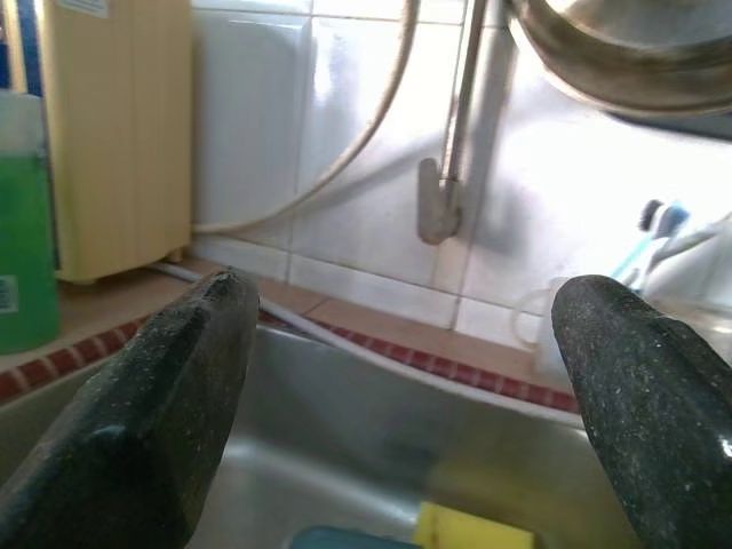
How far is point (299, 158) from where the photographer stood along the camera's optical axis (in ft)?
1.539

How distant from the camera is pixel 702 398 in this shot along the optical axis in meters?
0.061

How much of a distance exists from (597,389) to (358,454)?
36.7 centimetres

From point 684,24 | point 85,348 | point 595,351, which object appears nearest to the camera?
point 595,351

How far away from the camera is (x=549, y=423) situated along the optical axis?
0.340 metres

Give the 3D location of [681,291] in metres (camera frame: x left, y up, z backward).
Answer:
(-0.257, -0.017, -0.372)

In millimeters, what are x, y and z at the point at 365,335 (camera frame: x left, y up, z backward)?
(0, -59, -417)

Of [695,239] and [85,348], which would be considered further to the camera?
[85,348]

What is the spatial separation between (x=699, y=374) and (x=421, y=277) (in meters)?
0.389

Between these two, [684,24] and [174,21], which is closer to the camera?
[684,24]

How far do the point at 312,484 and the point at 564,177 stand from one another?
35.1 cm

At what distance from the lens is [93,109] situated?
36.0cm

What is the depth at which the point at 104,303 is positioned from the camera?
1.299ft

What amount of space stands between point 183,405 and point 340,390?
35.6 centimetres

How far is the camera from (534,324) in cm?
41.4

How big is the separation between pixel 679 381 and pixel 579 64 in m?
0.324

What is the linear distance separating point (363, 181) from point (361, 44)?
0.125 metres

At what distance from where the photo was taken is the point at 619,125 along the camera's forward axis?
1.184ft

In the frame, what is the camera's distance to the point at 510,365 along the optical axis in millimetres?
398

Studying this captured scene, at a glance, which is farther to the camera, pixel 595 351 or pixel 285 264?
pixel 285 264

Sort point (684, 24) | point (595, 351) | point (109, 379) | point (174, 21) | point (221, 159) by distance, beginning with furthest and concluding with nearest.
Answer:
point (221, 159)
point (174, 21)
point (684, 24)
point (595, 351)
point (109, 379)

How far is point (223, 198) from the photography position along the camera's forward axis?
1.678 ft

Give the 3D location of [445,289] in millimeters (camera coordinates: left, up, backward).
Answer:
(-77, -20, -446)
